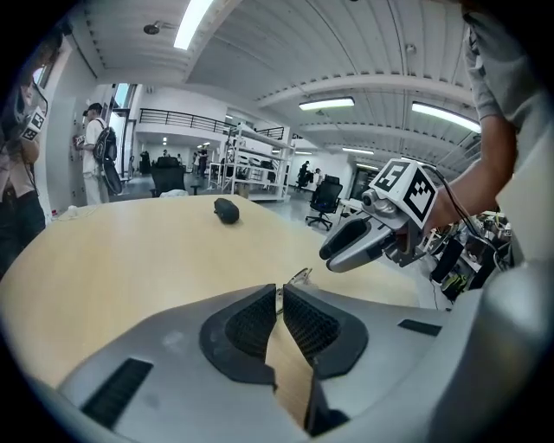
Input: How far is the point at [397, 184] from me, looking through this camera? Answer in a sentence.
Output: That's 13cm.
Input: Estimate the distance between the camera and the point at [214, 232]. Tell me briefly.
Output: Somewhere near 35cm.
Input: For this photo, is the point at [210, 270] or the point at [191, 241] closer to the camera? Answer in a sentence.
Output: The point at [210, 270] is closest.
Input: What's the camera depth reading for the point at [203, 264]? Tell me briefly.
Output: 23cm or so.
